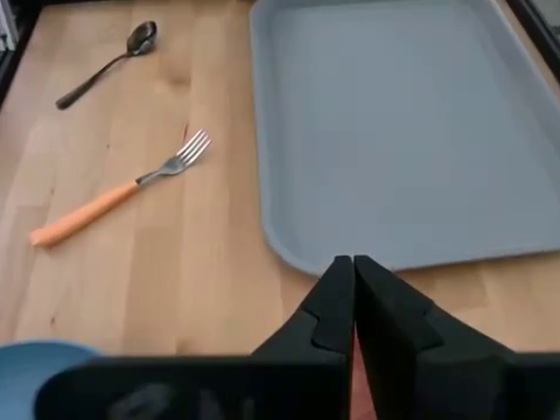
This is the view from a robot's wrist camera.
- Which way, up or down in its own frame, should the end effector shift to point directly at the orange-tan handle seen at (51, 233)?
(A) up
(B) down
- B
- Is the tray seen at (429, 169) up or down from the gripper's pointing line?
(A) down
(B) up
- A
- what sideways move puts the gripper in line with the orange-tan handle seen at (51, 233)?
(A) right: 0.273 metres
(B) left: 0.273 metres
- B
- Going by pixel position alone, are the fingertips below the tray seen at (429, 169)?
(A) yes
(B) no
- A
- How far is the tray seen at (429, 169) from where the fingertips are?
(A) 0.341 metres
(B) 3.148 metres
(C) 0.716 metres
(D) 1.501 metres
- A
